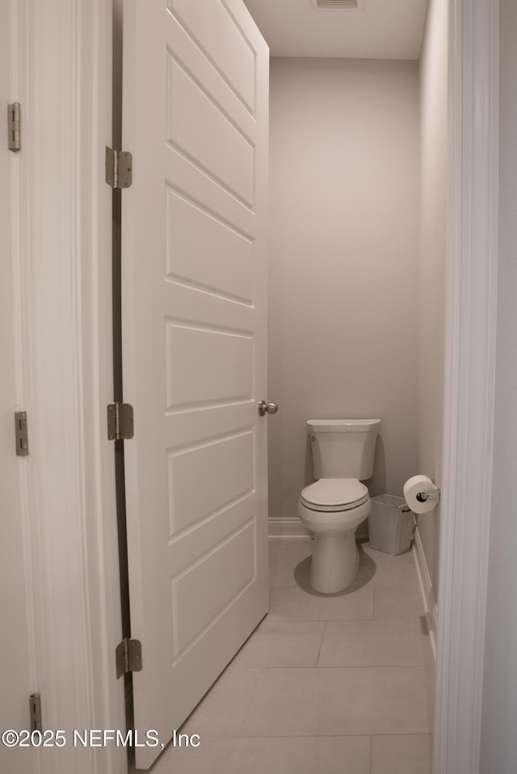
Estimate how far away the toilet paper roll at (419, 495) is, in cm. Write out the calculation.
Edges: (421, 475), (421, 514)
Actual size ~ 15.0 cm
Apparent size = 514 - 475 = 39 px
Focal length ~ 540 px
Distance = focal length * actual size / apparent size = 540 * 15.0 / 39 = 207.7 cm
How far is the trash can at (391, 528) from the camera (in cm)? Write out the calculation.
Edges: (391, 495), (391, 555)
Actual size ~ 34.2 cm
Apparent size = 555 - 495 = 60 px
Distance = focal length * actual size / apparent size = 540 * 34.2 / 60 = 307.8 cm
